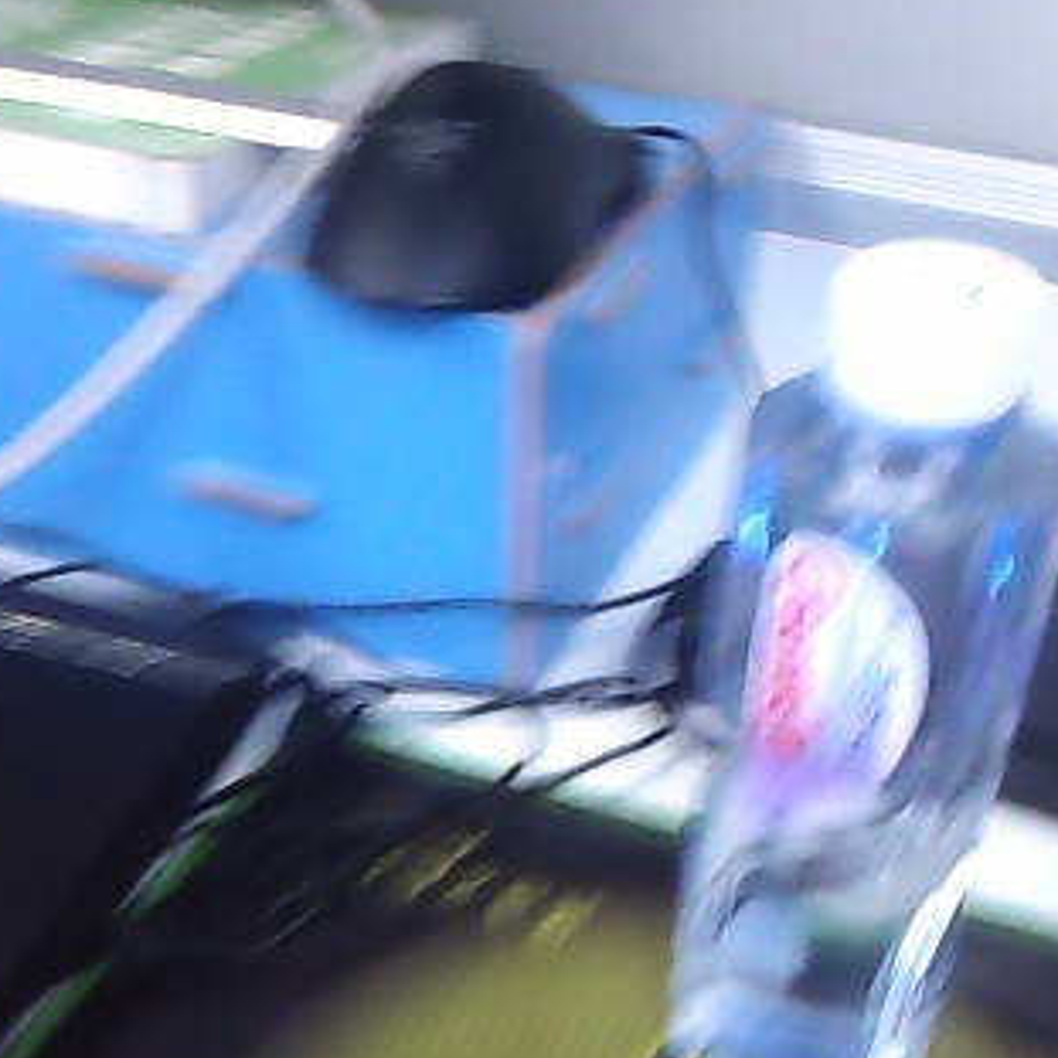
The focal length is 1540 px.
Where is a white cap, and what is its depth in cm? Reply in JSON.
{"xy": [930, 318], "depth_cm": 24.2}
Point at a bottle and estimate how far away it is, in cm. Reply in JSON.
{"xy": [875, 617], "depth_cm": 25.3}
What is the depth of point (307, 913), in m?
0.385
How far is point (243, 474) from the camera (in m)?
0.434
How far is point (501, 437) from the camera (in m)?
0.397
